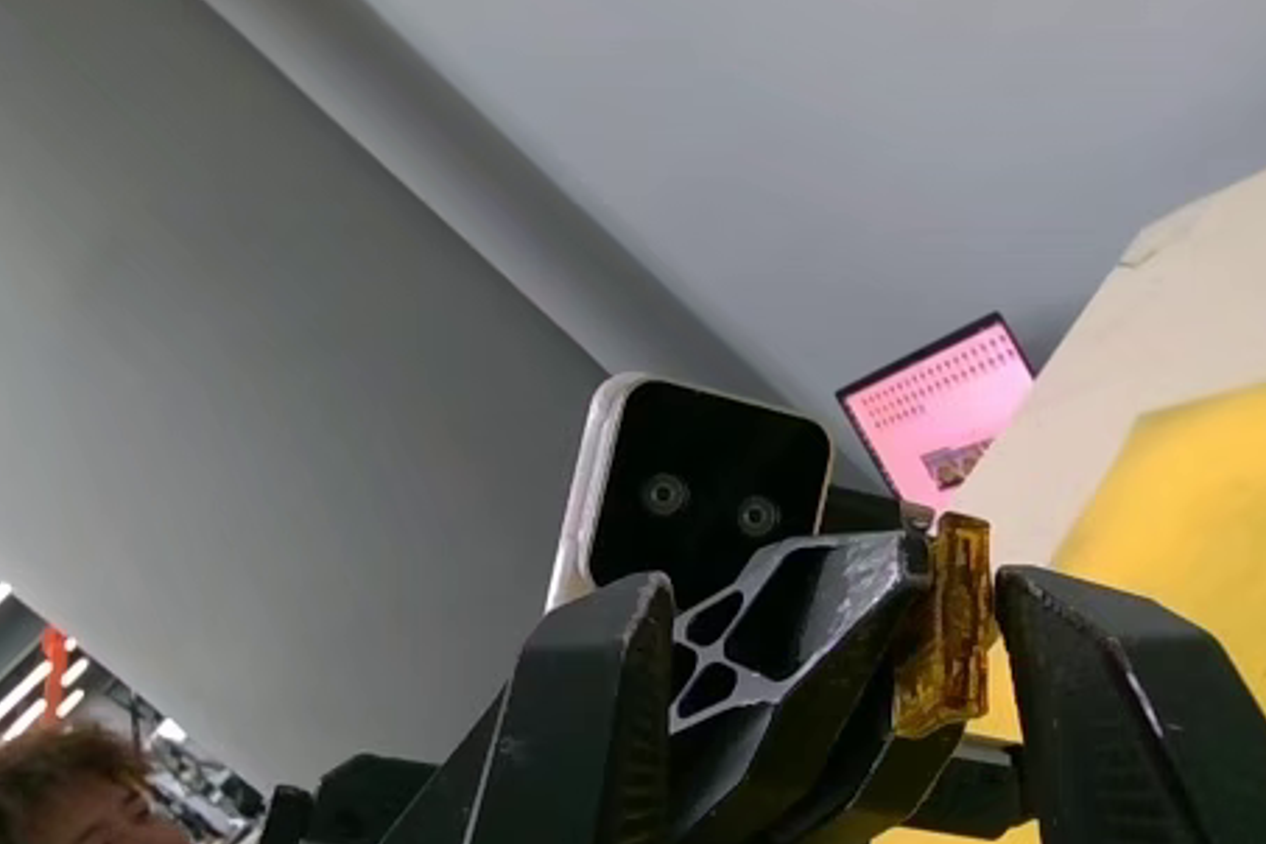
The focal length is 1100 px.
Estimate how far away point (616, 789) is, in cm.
6.8
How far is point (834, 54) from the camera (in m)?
0.826
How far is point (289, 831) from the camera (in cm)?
13.5
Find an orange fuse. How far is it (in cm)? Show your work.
Pixel: (959, 621)
Endpoints: (938, 728), (964, 514)
Span in the image = √((964 − 938)² + (728 − 514)²) = 216 px
Real span ≈ 1.9 cm
Depth = focal length × real span / span in the image = 1100 × 1.9 / 216 = 9.7 cm
